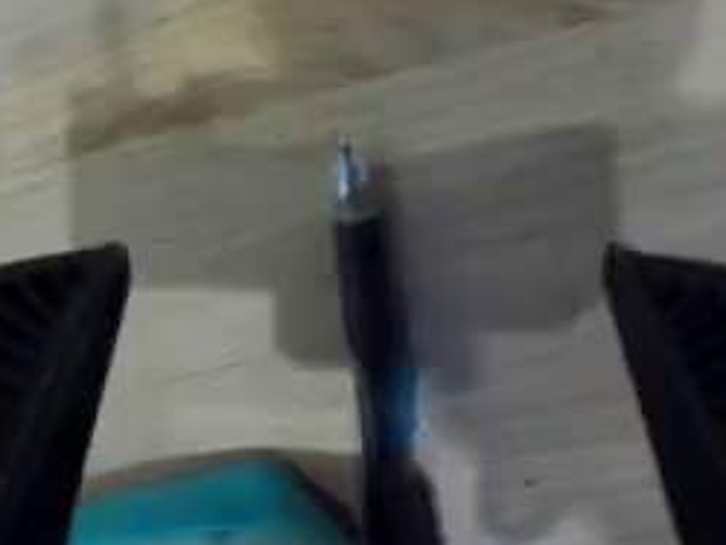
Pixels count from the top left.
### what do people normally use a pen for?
it's normally used for writing or drawing on paper.

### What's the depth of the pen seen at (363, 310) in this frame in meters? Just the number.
0.254

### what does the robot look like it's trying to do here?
probably pick up the pen

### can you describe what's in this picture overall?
a dark pen with a silver tip and a bit of blue lies on a pale, wood-grained surface, between two black gripper fingers at the left and right edges. part of a teal object shows at the bottom left. the shot is a bit blurry, and shadows fall across the surface.

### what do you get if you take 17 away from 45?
28

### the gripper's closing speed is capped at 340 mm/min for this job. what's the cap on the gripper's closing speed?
it's capped at 340 mm/min.

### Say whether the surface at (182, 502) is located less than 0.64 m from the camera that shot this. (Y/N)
Y

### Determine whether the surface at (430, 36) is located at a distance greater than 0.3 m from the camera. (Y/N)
N

